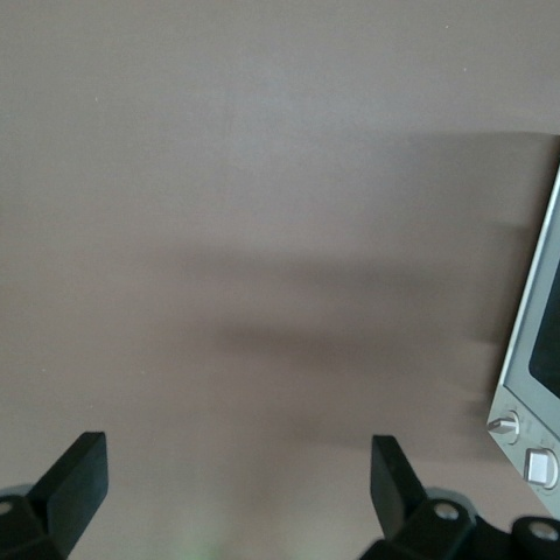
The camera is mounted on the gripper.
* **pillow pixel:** pillow not found
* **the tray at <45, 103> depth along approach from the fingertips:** not in the image
